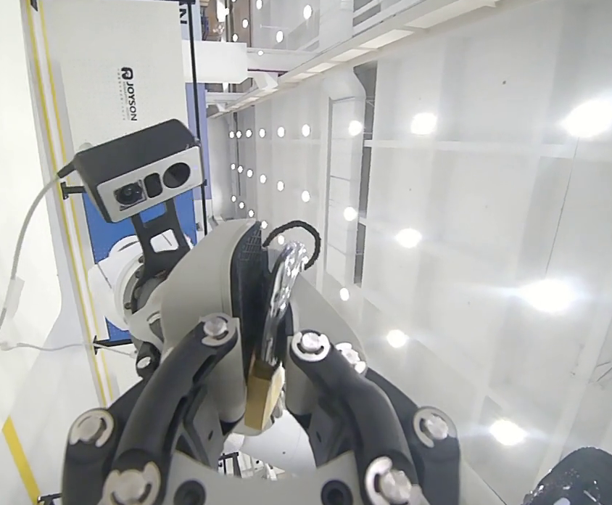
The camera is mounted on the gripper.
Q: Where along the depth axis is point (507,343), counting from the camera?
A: About 3.893 meters.
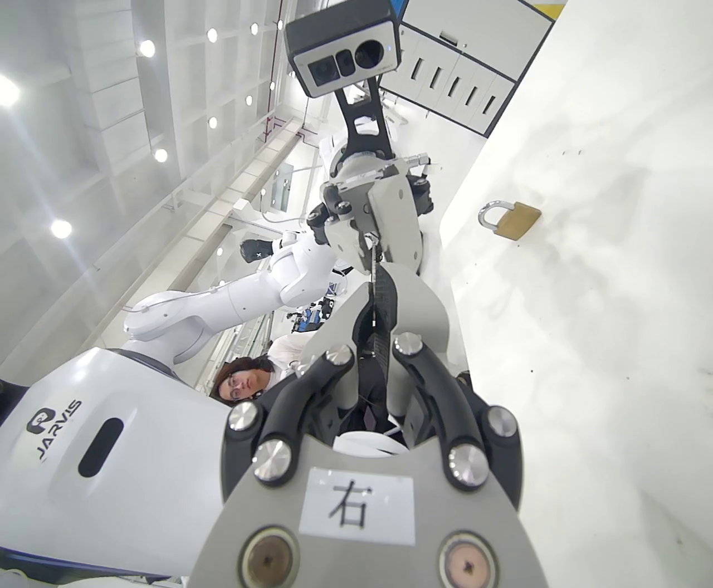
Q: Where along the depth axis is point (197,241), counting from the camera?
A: About 4.354 meters.
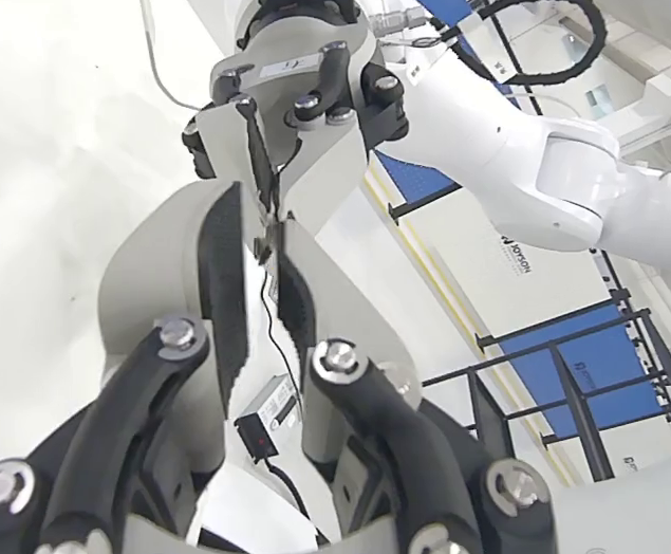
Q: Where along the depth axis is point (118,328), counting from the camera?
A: About 0.090 meters.
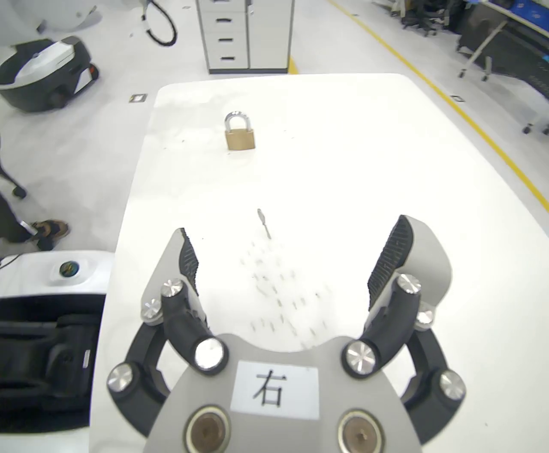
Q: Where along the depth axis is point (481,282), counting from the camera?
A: About 0.220 meters.
